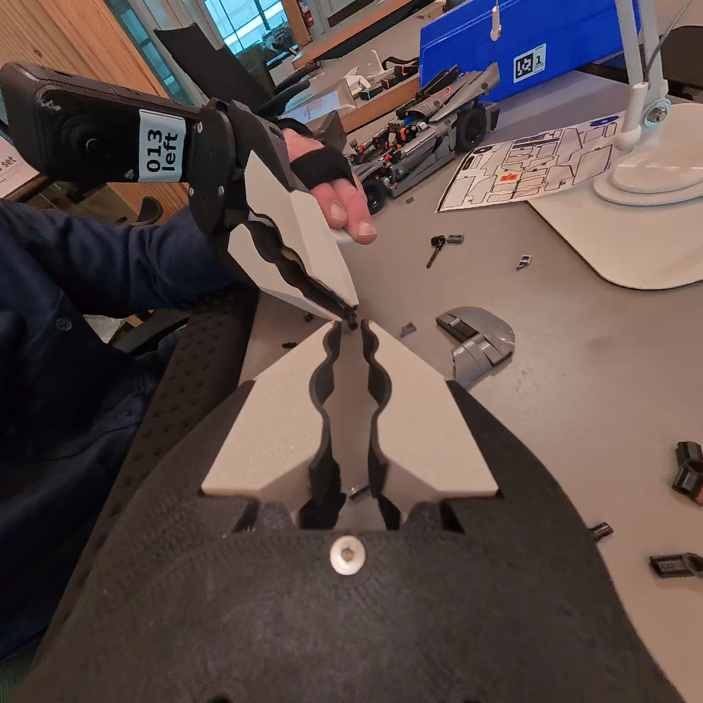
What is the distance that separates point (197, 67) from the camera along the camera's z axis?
3.636 ft

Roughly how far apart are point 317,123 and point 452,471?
2.747 feet

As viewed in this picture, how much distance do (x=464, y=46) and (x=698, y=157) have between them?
0.354m

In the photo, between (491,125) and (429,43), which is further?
(429,43)

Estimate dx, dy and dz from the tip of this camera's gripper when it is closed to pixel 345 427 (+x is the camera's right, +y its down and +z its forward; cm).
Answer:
(-0.5, 7.3, 7.2)

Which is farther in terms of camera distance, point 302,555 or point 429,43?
point 429,43

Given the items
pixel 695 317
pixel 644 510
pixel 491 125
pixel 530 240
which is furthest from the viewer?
pixel 491 125

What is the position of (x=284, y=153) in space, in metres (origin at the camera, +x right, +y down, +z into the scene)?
(-0.035, -0.103, 0.154)

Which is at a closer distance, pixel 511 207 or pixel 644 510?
pixel 644 510

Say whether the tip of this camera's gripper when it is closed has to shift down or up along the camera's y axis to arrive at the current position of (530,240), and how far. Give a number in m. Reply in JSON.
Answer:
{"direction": "up", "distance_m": 0.085}

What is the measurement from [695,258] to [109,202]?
348.1 centimetres

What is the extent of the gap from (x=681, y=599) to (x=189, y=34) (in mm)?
1883

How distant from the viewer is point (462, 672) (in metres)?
0.038

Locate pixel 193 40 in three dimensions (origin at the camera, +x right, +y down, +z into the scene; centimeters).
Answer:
(-63.3, -125.0, 118.4)

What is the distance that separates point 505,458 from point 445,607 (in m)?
0.037

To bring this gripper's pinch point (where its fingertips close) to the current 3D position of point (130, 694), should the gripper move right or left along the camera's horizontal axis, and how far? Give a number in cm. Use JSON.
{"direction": "left", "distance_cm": 2.8}

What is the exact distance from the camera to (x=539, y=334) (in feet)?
0.684

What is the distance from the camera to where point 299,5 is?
3488 millimetres

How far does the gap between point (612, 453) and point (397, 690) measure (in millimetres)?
174

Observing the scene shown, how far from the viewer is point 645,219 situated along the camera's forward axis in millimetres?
227

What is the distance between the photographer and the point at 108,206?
2506 millimetres

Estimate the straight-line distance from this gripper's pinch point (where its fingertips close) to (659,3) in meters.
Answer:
0.766

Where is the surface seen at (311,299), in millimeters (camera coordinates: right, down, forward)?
(-21, -27, 154)

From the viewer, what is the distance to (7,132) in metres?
0.595

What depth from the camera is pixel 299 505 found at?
7.3 cm

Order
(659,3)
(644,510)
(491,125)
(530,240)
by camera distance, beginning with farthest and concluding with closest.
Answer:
(659,3), (491,125), (530,240), (644,510)

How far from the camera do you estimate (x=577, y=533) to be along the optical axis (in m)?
0.056
